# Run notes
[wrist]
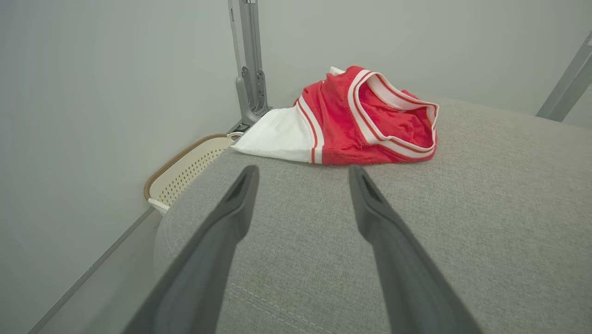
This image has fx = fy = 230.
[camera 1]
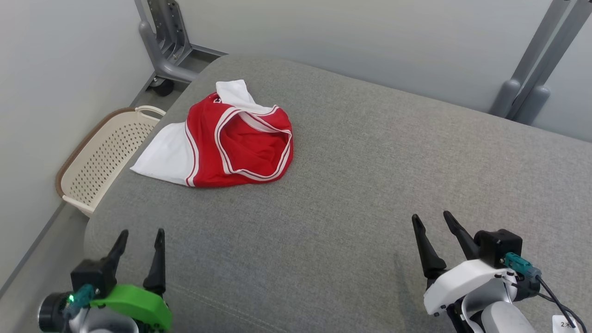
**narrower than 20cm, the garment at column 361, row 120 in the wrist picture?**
No.

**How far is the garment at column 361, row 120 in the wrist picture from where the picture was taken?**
27.6cm.

